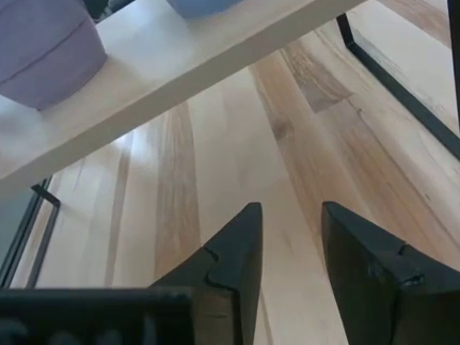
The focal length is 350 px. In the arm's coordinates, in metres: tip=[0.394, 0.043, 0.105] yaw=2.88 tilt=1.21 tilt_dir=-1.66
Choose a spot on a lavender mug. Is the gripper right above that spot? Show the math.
Lavender mug: pixel (4, 25)
Spot straight below the gripper: (368, 340)
Error right in the picture ~ -0.118 m
Error up in the picture ~ 0.101 m
Picture right, in the arm's axes = (cos(yaw), sin(yaw)) = (cos(2.88), sin(2.88)) = (-0.966, 0.259)
Picture up, in the arm's axes = (-sin(yaw), cos(yaw)) = (-0.259, -0.966)
Move = error right * picture right + error up * picture up = -0.118 * (-0.966, 0.259) + 0.101 * (-0.259, -0.966) = (0.088, -0.128) m
Target = tip + move = (0.394, 0.043) + (0.088, -0.128) = (0.482, -0.085) m
Distance to move = sqrt(0.088**2 + (-0.128)**2) = 0.155 m
Lined up (within 0.02 m)? 0.155 >= 0.02, so no
